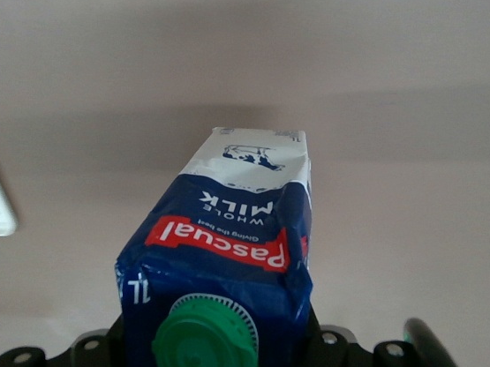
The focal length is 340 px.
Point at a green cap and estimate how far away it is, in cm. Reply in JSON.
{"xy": [205, 346], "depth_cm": 10.4}
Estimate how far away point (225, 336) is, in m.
0.10
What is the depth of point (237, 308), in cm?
10.8
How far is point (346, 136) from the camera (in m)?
0.39
